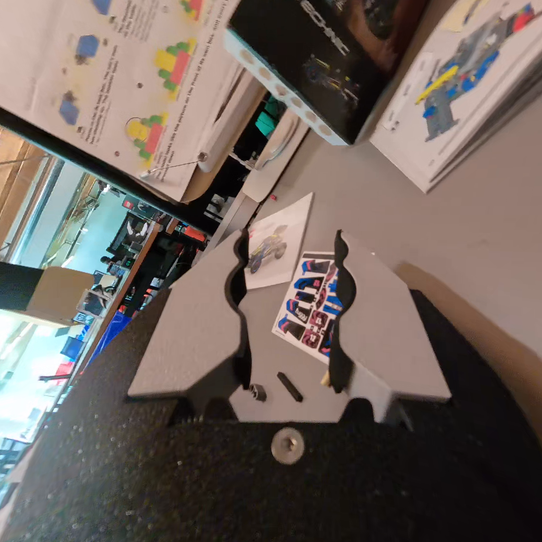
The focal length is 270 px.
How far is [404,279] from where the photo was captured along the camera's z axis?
0.149m

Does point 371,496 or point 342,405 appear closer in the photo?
point 371,496

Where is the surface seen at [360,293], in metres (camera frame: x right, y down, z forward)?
(0.031, 0.007, 0.090)

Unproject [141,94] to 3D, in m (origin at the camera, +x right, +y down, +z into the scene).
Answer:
(-0.155, -0.216, 0.330)

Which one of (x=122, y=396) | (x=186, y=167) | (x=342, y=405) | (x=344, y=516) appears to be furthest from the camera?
(x=186, y=167)

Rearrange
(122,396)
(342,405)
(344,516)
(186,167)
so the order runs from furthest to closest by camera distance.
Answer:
(186,167) → (342,405) → (122,396) → (344,516)

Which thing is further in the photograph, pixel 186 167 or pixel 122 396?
pixel 186 167

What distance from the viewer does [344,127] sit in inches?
9.50

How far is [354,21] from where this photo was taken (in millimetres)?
216

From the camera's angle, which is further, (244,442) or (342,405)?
(342,405)

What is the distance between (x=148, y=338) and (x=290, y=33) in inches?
9.61

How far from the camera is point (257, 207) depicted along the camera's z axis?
42.4 cm

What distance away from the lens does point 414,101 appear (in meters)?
0.187

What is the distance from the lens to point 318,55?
0.214 metres

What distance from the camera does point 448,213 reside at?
141mm

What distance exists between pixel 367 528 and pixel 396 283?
0.230 ft

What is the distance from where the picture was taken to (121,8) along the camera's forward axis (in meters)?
0.312

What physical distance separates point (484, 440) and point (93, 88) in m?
0.466

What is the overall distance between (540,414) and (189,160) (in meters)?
0.364

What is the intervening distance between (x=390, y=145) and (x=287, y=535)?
0.230 m

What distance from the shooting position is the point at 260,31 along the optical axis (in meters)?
0.195

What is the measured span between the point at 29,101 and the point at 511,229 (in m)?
0.520

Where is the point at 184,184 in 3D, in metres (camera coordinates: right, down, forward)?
(-0.106, -0.111, 0.340)
